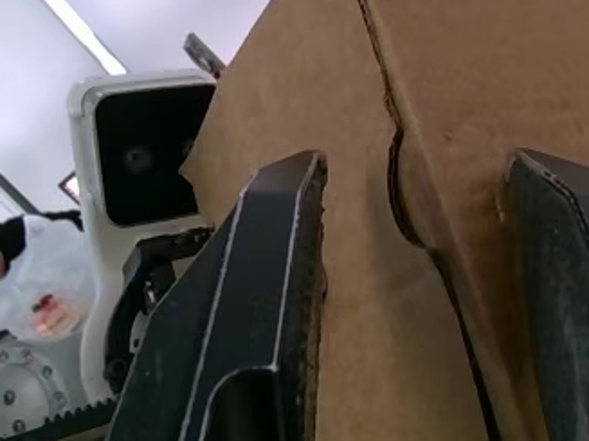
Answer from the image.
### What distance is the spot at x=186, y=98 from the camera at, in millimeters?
204 mm.

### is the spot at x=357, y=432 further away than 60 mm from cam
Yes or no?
Yes.

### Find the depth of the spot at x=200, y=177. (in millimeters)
203 mm.

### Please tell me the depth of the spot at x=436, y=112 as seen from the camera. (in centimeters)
9.9 cm.

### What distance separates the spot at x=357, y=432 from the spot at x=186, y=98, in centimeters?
11.8 cm.

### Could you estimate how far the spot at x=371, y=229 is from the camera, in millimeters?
106 mm.

